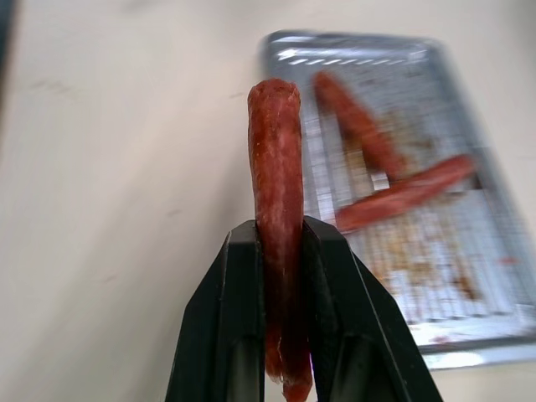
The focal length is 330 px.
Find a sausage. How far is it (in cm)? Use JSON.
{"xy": [408, 193], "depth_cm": 20.2}
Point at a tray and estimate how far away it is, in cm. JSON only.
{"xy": [453, 260], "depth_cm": 20.0}
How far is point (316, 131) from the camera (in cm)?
23.3
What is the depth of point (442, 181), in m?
0.21
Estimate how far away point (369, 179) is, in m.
0.22
